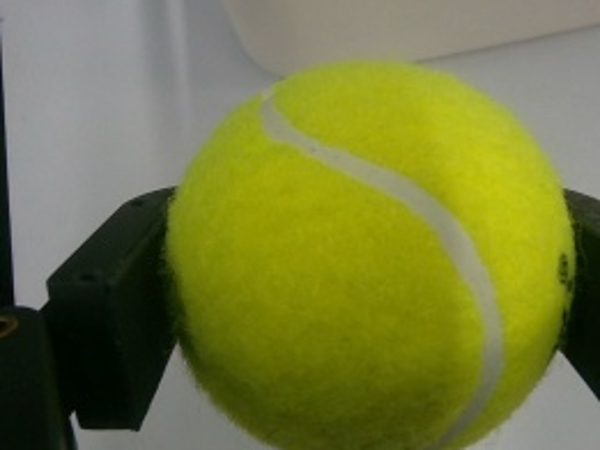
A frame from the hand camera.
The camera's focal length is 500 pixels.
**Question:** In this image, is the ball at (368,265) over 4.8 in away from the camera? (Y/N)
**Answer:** N.

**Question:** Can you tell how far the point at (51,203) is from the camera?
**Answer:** About 10.8 in.

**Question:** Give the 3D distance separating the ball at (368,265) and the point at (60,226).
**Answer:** About 9.6 in.

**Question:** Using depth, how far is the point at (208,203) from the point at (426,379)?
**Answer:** About 1.6 in.

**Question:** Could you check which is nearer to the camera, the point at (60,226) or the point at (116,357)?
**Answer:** The point at (116,357).

